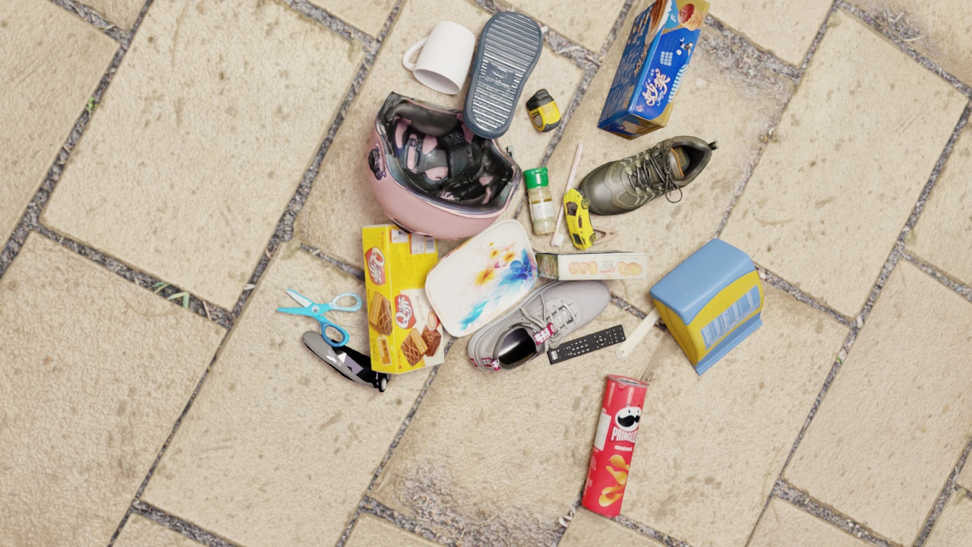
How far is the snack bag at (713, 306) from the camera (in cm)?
120.1
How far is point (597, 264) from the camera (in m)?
1.11
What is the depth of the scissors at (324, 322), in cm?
111.8
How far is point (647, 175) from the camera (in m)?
1.09
